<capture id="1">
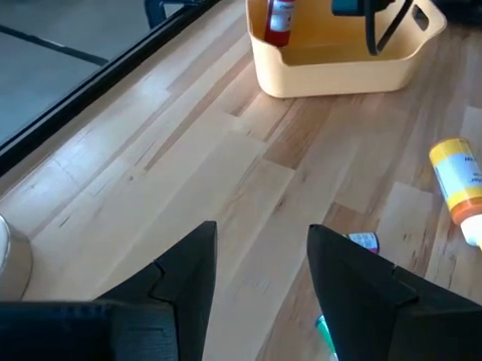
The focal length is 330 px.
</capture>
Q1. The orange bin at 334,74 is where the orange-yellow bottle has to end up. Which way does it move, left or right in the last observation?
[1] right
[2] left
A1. [2]

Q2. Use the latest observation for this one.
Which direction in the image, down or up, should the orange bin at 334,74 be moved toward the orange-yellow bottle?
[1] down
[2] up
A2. [1]

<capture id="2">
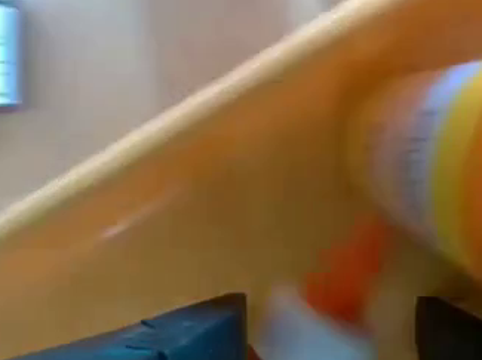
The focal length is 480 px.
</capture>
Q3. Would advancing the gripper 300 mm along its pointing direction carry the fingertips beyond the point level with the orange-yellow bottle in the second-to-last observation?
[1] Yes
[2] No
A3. [1]

